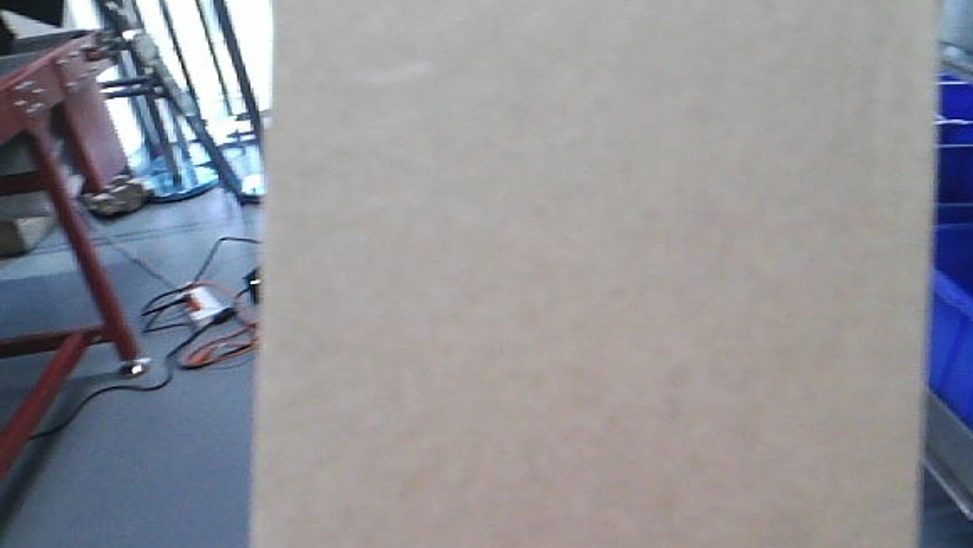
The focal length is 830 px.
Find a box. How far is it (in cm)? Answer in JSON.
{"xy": [590, 409], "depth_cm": 7.1}
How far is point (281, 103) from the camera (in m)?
0.07
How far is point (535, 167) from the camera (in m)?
0.07
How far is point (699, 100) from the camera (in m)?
0.07
